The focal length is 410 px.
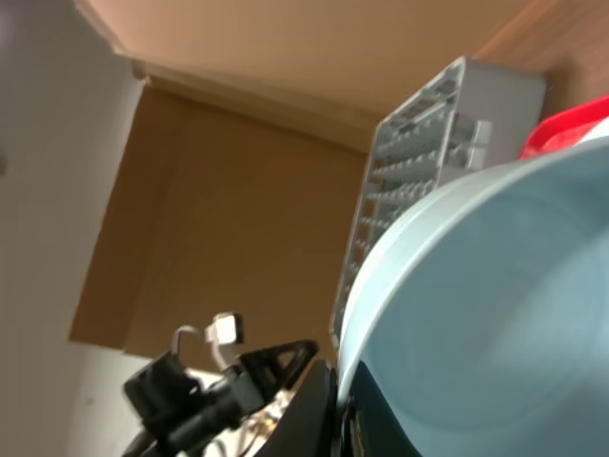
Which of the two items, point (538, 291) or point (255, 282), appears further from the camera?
point (255, 282)

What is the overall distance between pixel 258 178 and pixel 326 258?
0.28 m

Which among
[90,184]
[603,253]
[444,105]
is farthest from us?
[90,184]

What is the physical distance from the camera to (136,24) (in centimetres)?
88.5

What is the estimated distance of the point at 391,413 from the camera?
0.07 meters

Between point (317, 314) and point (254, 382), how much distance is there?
0.64 m

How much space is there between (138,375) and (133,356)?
60.5cm

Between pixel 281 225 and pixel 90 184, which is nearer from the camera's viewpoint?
pixel 281 225

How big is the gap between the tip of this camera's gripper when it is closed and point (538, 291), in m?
0.08

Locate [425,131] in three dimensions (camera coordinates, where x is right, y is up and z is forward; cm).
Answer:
(18.0, 14.4, 59.5)

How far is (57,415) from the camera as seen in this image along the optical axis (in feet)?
6.79

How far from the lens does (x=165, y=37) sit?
90.7cm

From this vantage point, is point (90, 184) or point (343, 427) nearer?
point (343, 427)

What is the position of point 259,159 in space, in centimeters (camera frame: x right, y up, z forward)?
(-11.9, 18.8, 113.5)

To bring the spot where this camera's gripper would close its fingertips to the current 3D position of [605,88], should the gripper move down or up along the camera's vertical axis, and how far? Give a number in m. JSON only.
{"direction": "up", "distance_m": 0.163}

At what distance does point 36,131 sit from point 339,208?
68.13 inches

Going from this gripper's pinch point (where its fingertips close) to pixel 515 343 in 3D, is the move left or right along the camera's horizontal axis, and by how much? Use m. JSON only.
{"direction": "right", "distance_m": 0.066}

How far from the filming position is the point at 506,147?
0.46 metres

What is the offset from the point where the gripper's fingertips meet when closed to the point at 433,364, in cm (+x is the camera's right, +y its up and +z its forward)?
(3.7, -1.3, 4.6)

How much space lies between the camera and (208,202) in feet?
3.63

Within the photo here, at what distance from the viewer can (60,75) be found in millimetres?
2108

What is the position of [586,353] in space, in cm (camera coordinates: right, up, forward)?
(9.6, -4.2, 13.1)

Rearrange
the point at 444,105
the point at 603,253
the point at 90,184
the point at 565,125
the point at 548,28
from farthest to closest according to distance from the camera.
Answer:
the point at 90,184 > the point at 444,105 > the point at 548,28 > the point at 565,125 > the point at 603,253

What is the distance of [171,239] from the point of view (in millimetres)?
1088

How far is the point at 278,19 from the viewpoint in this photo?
0.74 metres

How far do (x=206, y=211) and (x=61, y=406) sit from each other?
5.266 feet

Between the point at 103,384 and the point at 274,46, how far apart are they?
1925 mm
